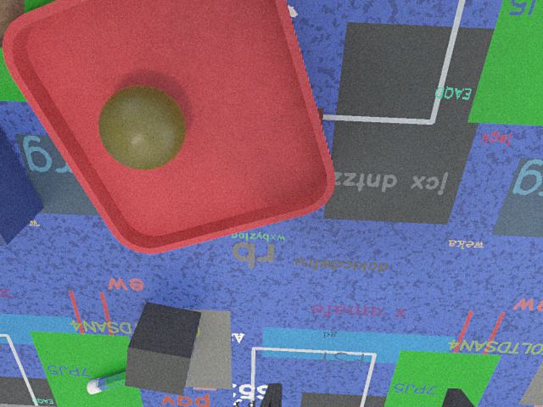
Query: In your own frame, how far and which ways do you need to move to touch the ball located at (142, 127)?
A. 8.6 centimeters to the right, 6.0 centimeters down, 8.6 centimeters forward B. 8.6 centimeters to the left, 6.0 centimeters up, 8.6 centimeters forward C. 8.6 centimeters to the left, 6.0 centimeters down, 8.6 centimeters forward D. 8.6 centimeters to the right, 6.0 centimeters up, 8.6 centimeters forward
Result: B
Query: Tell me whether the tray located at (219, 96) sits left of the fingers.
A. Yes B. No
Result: A
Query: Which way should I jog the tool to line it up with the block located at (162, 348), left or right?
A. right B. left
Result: B
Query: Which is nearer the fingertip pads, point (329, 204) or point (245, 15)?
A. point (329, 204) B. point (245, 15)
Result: A
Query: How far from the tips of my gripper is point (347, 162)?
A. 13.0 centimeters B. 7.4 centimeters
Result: A
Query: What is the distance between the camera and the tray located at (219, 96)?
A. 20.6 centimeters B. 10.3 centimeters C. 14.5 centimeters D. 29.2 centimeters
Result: A
